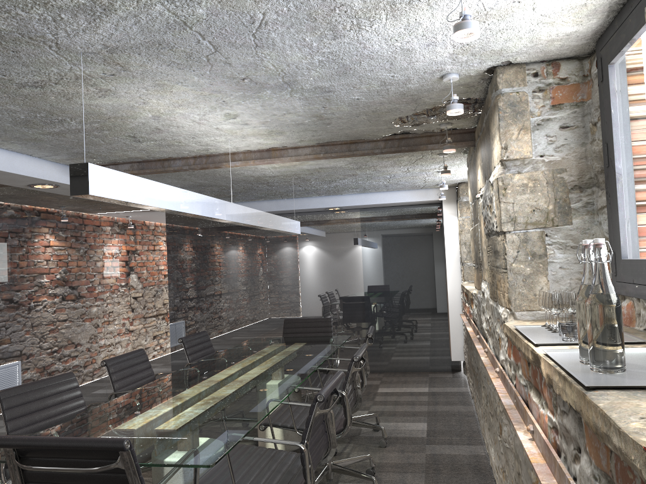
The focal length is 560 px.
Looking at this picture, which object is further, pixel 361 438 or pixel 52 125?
pixel 361 438

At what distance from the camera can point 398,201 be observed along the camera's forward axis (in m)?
6.43

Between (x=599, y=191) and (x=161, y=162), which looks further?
(x=161, y=162)

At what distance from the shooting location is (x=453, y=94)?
2477mm

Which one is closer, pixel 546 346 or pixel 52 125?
pixel 546 346

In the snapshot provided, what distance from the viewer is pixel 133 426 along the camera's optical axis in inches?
91.5

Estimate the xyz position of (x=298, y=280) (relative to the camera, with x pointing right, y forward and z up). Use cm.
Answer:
(-31, 705, -48)

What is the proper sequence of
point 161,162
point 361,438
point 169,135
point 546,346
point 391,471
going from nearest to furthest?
point 546,346
point 169,135
point 391,471
point 161,162
point 361,438

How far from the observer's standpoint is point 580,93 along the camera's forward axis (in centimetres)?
229

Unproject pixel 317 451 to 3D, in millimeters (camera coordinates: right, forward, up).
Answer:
(-23, 2438, -914)

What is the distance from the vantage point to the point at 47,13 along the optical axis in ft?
5.58

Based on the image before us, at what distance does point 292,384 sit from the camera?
9.83ft

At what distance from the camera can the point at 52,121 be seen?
2.88 metres

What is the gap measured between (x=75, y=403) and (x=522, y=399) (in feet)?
7.33

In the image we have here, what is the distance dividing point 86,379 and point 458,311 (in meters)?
3.98

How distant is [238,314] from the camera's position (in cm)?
719

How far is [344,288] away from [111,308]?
270 cm

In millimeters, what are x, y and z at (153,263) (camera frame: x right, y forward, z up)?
(-2130, 7035, -274)

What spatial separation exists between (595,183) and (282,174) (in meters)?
3.01

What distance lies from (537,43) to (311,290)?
5152 mm

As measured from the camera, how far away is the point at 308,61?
7.25 feet

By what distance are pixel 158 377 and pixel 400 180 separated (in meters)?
3.91

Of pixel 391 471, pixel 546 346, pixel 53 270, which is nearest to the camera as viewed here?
pixel 546 346
